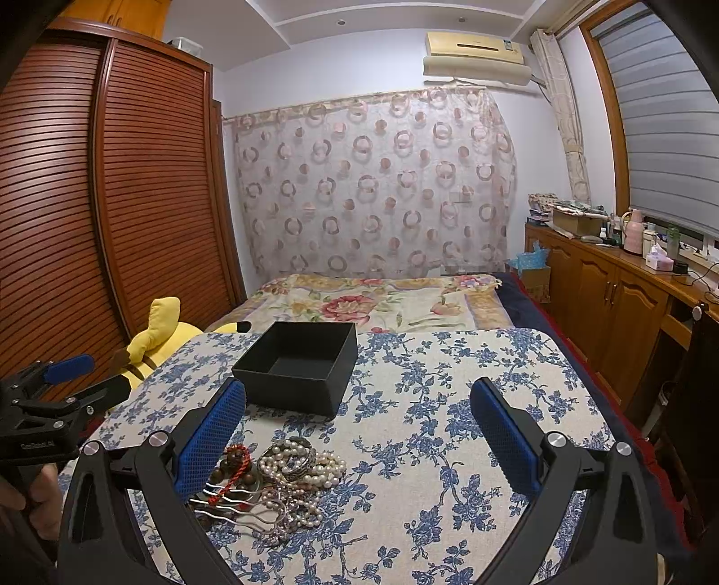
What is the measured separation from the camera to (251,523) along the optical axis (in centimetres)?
17.3

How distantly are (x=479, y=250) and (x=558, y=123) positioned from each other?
1319 millimetres

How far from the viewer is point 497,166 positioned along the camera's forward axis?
5.818 feet

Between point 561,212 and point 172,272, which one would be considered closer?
point 172,272

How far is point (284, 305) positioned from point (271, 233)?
119.0 cm

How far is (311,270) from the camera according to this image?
2342 millimetres

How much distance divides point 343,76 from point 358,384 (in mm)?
2378

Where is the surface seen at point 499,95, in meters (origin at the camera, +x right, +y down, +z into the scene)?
(1.140, -1.681, 1.547)

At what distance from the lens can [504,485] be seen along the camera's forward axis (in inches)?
7.20

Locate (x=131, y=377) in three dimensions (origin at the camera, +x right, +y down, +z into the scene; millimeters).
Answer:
(-571, 185, 506)

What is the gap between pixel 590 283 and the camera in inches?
44.25

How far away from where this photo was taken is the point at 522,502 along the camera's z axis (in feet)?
0.53

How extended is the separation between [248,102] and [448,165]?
1.82m

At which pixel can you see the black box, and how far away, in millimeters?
(299, 365), 402 millimeters

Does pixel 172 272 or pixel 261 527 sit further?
pixel 172 272

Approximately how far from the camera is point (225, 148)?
197.3cm

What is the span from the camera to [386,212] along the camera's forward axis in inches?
82.03

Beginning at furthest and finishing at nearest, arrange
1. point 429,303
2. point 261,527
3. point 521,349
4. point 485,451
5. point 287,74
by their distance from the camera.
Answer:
point 287,74 → point 429,303 → point 521,349 → point 485,451 → point 261,527
